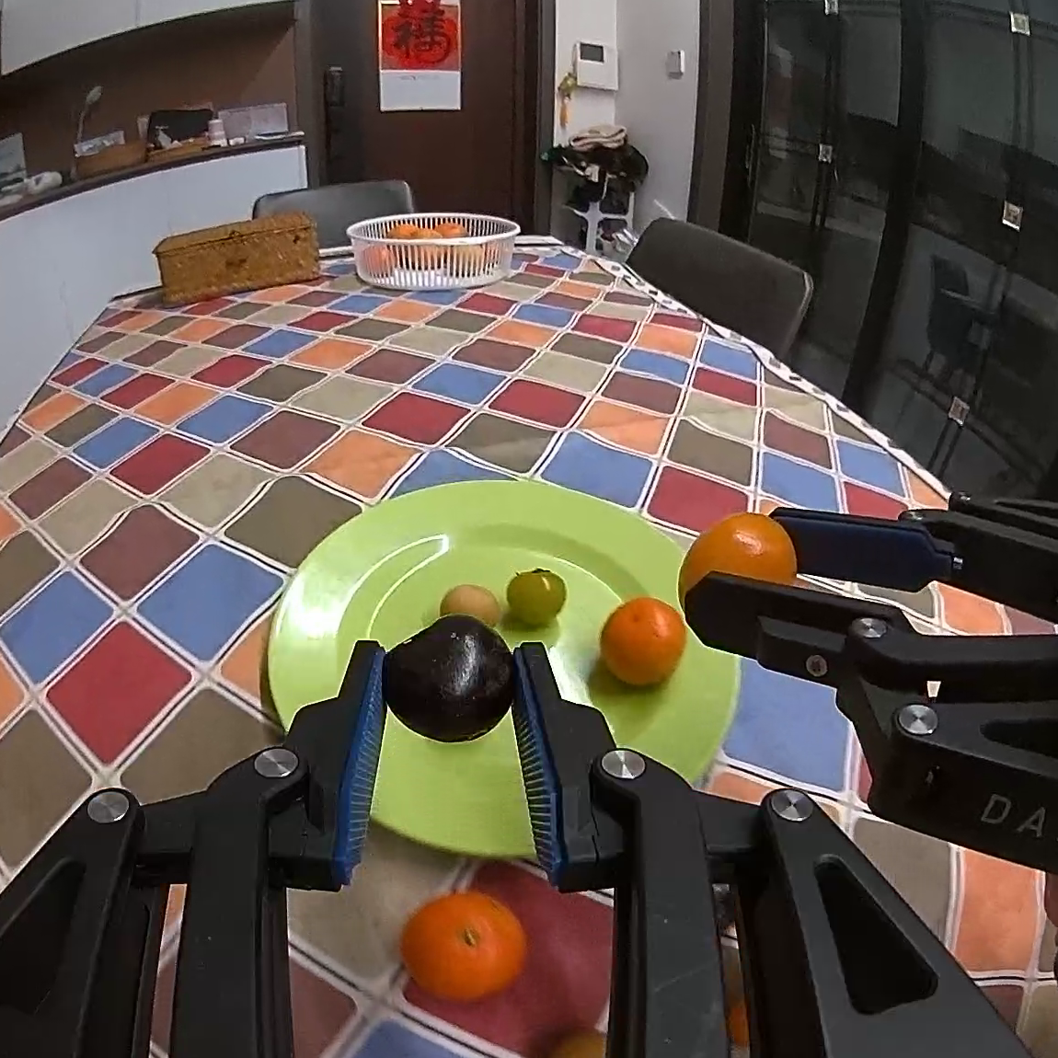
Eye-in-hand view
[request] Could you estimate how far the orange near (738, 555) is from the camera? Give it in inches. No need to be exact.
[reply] About 5 in.
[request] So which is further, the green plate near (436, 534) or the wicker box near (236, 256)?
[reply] The wicker box is more distant.
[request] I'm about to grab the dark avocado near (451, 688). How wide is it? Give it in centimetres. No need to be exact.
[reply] roughly 3 cm
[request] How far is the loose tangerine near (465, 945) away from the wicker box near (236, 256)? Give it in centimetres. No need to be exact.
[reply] Approximately 86 cm.
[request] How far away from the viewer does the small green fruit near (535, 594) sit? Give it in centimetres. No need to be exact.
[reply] Approximately 26 cm.
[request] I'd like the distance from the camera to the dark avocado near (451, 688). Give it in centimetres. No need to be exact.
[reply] Roughly 11 cm.
